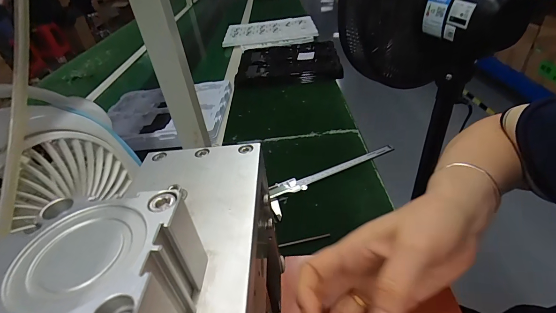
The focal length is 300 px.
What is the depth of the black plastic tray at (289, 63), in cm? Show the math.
Opposite edges: (235, 77), (341, 64)
Actual size ≈ 35.9 cm
Apparent size = √((341 − 235)² + (77 − 64)²) = 107 px
Distance = focal length × actual size ÷ apparent size = 300 × 35.9 ÷ 107 = 100.7 cm
